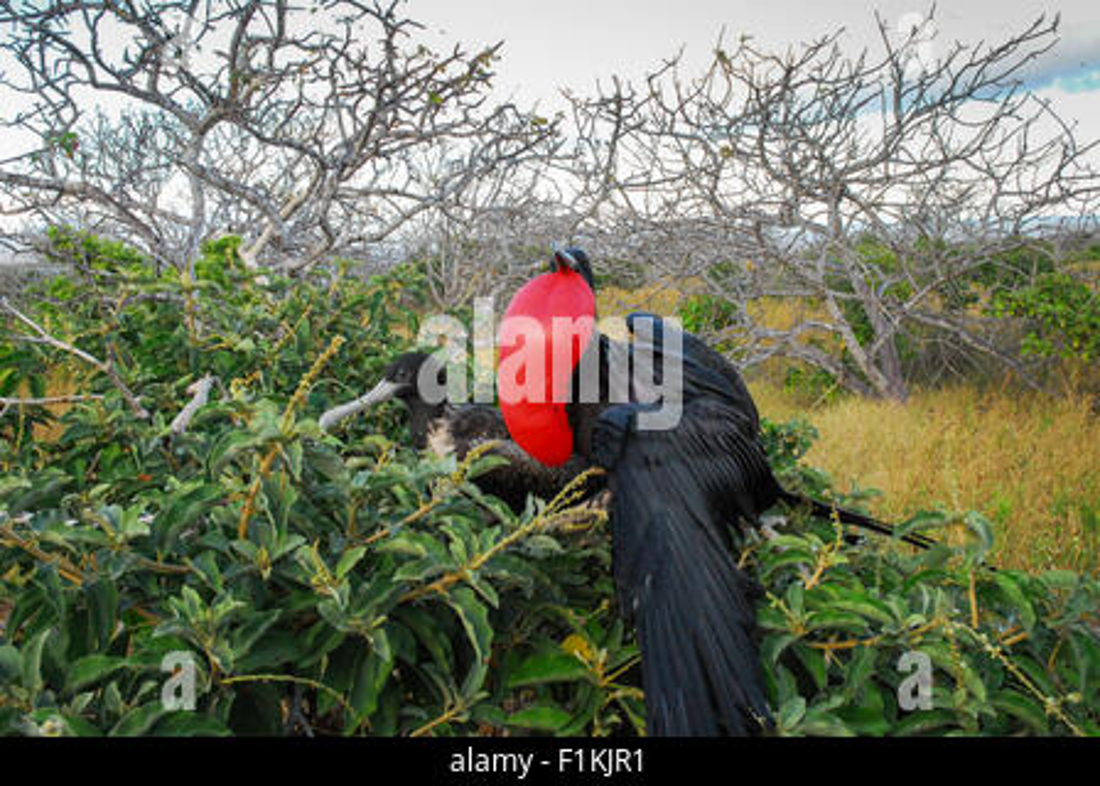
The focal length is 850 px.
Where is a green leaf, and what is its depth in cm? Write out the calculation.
Pixel: (548, 669)
Edge pixels: (509, 676), (585, 666)
Apparent size = sqrt((585 - 509)^2 + (676 - 666)^2) = 77 px
Actual size ≈ 7.7 cm
Depth = focal length * actual size / apparent size = 850 * 7.7 / 77 = 85.0 cm
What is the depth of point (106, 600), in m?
0.782
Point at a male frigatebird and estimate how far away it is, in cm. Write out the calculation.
Pixel: (656, 494)
Edge pixels: (563, 254), (755, 730)
Apparent size = sqrt((755 - 563)^2 + (730 - 254)^2) = 513 px
Actual size ≈ 63.1 cm
Depth = focal length * actual size / apparent size = 850 * 63.1 / 513 = 104.6 cm
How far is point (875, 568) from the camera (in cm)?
108.5
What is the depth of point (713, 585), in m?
0.913
